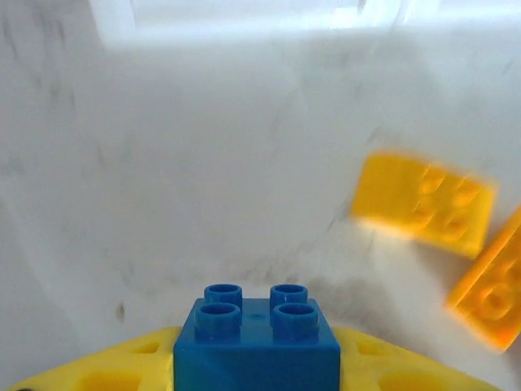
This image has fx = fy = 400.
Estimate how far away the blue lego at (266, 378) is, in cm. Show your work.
True size ≈ 3.2 cm
Opposite edges: (175, 378), (339, 378)
Apparent size = 339 - 175 = 164 px
Depth = focal length × true size / apparent size = 400 × 3.2 / 164 = 7.8 cm
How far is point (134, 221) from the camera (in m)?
0.18
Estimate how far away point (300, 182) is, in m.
0.19
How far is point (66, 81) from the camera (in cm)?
18.3
